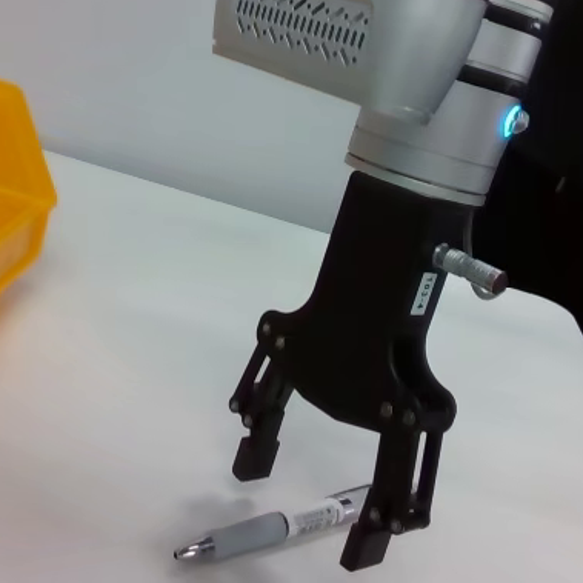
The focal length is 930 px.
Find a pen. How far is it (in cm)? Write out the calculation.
Position in the image: (274, 526)
Edges: (268, 512), (278, 547)
Span in the image = sqrt((278 - 268)**2 + (547 - 512)**2) = 36 px
Actual span ~ 1.4 cm
Depth = focal length * actual span / span in the image = 930 * 1.4 / 36 = 36.2 cm
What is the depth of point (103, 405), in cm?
46.2
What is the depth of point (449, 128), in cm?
30.0
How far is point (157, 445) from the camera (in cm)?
44.3
